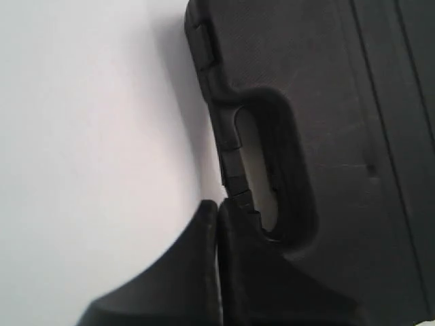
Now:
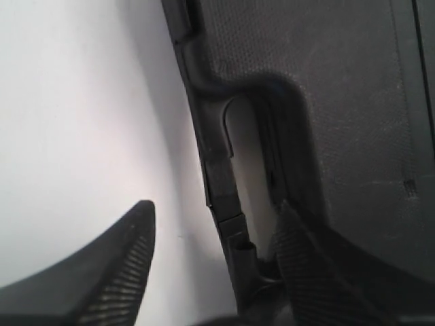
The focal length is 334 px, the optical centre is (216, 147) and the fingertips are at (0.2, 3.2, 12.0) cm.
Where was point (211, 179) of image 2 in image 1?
[226, 163]
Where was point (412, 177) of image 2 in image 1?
[373, 163]
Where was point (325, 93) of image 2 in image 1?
[305, 102]
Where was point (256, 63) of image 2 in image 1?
[257, 82]
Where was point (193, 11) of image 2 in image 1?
[215, 47]
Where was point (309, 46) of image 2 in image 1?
[292, 71]
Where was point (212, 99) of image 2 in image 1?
[227, 107]
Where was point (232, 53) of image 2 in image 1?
[241, 75]
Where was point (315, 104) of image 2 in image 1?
[298, 109]
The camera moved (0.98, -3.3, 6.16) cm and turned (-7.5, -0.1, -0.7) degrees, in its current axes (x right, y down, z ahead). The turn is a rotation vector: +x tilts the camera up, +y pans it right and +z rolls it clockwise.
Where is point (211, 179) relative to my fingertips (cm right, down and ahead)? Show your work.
In image 1: (226, 163)
Lens distortion: small
With the camera's turn undone = (226, 163) rotated by (7.5, 0.1, 0.7) degrees = (227, 119)
Parallax in y = 119 - 179 = -60 px
Pixels from centre = 119 - 147 = -28 px
Depth = (focal length * move down - pixels from centre * move ahead) / parallax = (334 * (-3.3) - (-28) * 6.16) / (-60) = (-1102.2 - (-172.48)) / (-60) = -929.72 / (-60) = 15.5 cm
Right of the camera = (x - centre x) * depth / focal length = (211 - 216) * 15.5 / 334 = -0.2 cm
Down from the camera = (y - centre y) * depth / focal length = (179 - 147) * 15.5 / 334 = 1.5 cm
Offset = (right, down, depth) - fingertips = (-0.2, 1.5, 15.5) - (0.2, 3.2, 12.0) = (-0.4, -1.7, 3.5) cm
Would the fingertips close on that exact spot? no
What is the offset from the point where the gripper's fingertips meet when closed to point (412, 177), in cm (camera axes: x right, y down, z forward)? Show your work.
In image 1: (373, 163)
Lens distortion: small
With the camera's turn undone = (373, 163) rotated by (7.5, 0.1, 0.7) degrees = (374, 121)
Parallax in y = 121 - 177 = -56 px
Pixels from centre = 121 - 147 = -26 px
Depth = (focal length * move down - pixels from centre * move ahead) / parallax = (334 * (-3.3) - (-26) * 6.16) / (-56) = (-1102.2 - (-160.16)) / (-56) = -942.04 / (-56) = 16.8 cm
Right of the camera = (x - centre x) * depth / focal length = (412 - 216) * 16.8 / 334 = 9.9 cm
Down from the camera = (y - centre y) * depth / focal length = (177 - 147) * 16.8 / 334 = 1.5 cm
Offset = (right, down, depth) - fingertips = (9.9, 1.5, 16.8) - (0.2, 3.2, 12.0) = (9.7, -1.7, 4.8) cm
Would the fingertips close on that exact spot? no
